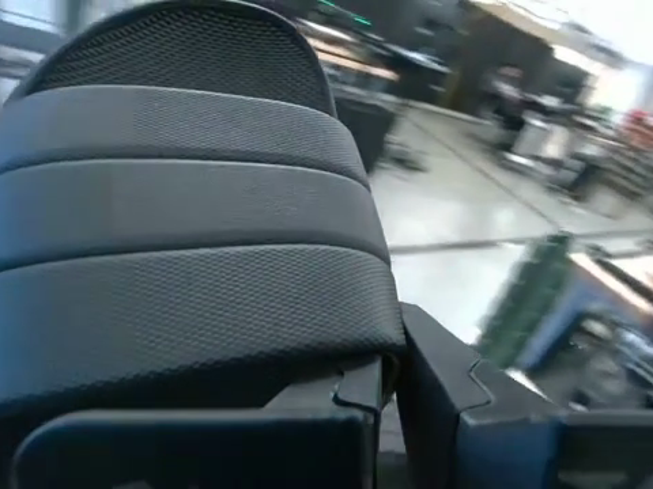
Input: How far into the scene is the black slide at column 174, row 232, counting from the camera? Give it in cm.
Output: 8.0 centimetres
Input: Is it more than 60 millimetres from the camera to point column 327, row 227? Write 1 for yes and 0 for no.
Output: 1
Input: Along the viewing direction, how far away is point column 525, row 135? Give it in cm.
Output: 490.8 centimetres
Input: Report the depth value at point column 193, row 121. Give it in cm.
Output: 9.2 centimetres
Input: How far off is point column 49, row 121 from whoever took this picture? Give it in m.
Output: 0.085 metres
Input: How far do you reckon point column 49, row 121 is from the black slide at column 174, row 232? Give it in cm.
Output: 3.3 centimetres
